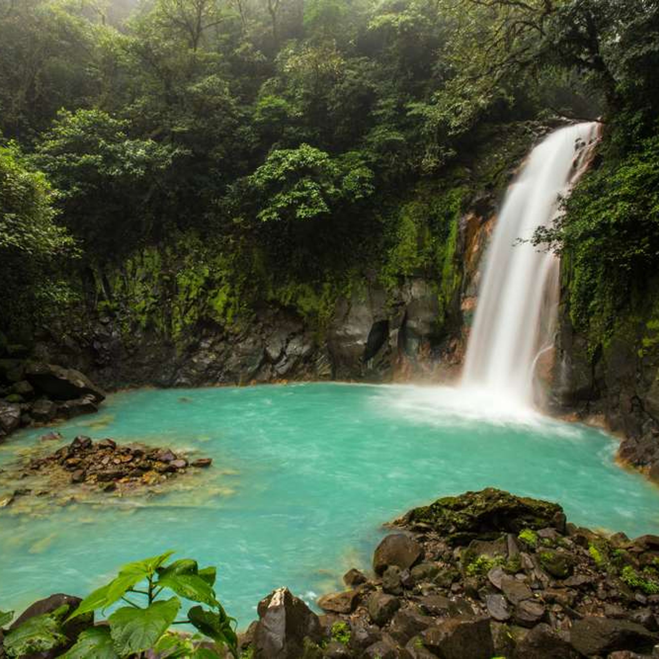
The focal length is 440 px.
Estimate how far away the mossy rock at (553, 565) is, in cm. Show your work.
Edge pixels: (539, 563), (574, 563)
True size ≈ 32.8 cm
Size in pixels = 574 − 539 = 35 px
Depth = focal length × true size / size in pixels = 440 × 32.8 / 35 = 412.3 cm
